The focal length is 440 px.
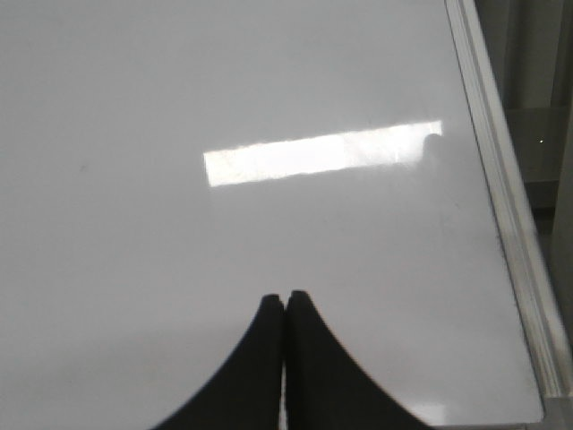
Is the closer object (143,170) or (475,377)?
(475,377)

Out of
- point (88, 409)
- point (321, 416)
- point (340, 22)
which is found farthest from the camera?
point (340, 22)

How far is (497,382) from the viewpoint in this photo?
0.221 m

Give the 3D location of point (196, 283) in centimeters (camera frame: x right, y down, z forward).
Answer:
(-5.2, 4.3, 24.5)

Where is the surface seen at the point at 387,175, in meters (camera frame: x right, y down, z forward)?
(0.059, -0.019, 0.266)

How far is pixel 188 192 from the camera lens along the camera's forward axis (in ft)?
0.872

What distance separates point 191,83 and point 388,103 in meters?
0.131

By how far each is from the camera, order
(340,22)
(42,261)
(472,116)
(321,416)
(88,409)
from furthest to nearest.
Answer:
(340,22) → (472,116) → (42,261) → (88,409) → (321,416)

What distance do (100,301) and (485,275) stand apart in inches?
8.36

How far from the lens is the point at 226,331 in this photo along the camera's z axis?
234 millimetres

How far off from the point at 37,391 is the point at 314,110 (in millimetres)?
221

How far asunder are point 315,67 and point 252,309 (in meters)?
0.165

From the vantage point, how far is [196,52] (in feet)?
0.995

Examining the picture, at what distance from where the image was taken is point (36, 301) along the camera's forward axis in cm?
24.3

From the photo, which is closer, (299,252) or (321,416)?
(321,416)

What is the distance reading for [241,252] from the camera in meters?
0.251

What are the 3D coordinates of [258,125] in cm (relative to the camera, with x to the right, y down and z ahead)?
(-2.0, -5.1, 28.1)

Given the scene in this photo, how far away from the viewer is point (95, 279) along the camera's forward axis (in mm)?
247

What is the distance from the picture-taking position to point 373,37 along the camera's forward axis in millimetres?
303

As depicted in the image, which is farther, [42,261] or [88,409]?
[42,261]

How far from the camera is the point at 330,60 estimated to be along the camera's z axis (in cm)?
29.8

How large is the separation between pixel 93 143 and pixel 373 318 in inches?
7.91

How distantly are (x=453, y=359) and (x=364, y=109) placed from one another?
0.156m
